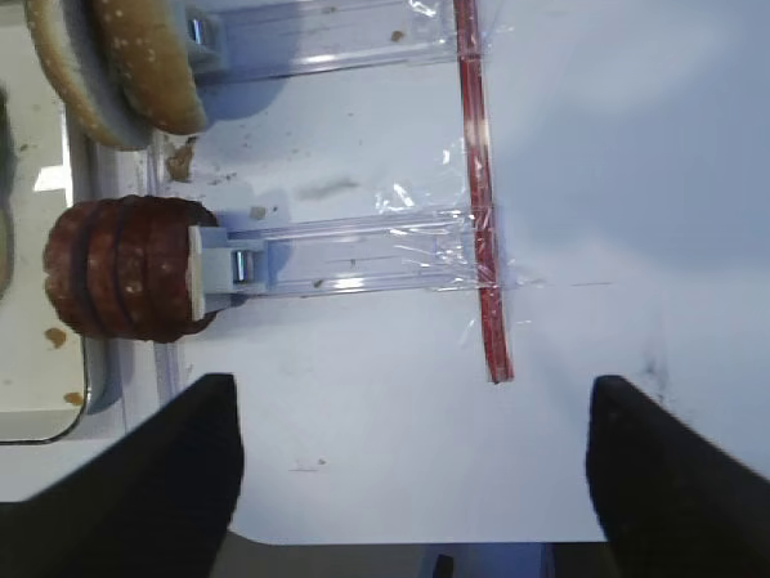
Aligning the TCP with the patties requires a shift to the left.
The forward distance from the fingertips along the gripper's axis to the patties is 14.0 cm.
